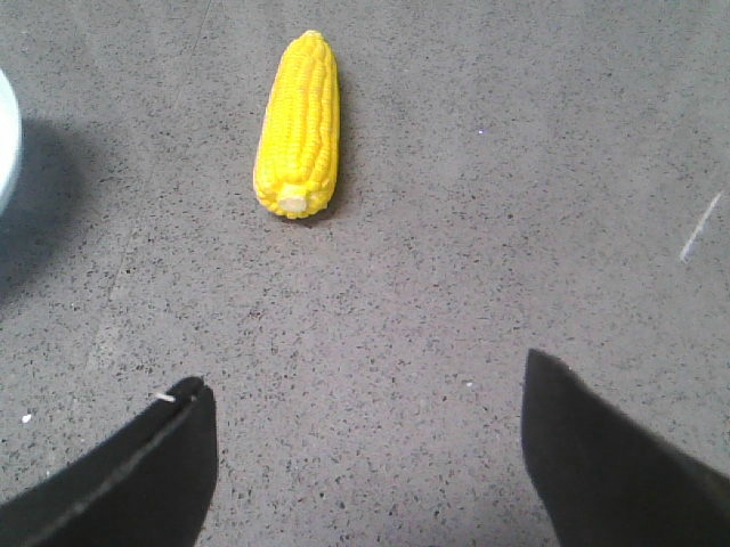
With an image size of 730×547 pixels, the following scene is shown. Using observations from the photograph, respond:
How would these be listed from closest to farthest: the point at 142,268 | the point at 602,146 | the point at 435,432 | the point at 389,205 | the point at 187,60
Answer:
the point at 435,432
the point at 142,268
the point at 389,205
the point at 602,146
the point at 187,60

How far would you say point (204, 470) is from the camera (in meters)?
0.107

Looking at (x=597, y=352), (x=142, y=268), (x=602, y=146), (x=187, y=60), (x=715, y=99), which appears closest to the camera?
(x=597, y=352)

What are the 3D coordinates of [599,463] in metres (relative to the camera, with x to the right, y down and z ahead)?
(0.036, 0.031, 0.085)

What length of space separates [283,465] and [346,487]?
0.031 m

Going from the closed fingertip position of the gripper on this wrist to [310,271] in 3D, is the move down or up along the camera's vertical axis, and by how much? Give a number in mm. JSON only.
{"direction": "up", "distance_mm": 25}

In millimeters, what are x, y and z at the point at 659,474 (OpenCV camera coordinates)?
(39, 28, 74)

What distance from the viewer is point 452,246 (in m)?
0.337

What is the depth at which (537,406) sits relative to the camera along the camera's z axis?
10.9 centimetres

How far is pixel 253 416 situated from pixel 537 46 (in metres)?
0.368

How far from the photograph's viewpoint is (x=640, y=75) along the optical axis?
17.08 inches

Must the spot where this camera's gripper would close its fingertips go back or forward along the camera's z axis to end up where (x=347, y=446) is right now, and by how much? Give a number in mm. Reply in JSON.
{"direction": "forward", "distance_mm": 150}

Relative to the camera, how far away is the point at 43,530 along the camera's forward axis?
65 mm

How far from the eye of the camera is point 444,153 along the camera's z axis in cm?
38.6

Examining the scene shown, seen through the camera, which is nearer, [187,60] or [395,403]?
[395,403]

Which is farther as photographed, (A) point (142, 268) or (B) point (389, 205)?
(B) point (389, 205)

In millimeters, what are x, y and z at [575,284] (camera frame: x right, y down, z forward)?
(121, 14, 319)

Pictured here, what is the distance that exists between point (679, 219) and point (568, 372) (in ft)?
0.942

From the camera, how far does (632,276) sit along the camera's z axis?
1.055ft

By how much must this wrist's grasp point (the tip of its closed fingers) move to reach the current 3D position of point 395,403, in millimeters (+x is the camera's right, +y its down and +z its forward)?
(14, 39, 162)

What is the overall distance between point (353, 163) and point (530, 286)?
0.145 metres

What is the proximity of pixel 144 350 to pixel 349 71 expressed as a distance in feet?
0.874

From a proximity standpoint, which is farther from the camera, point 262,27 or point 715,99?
point 262,27

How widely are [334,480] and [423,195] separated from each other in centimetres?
18.5

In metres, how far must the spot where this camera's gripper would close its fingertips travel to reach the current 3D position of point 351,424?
0.164

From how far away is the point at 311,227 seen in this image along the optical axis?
13.72 inches

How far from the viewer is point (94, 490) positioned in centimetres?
7.4
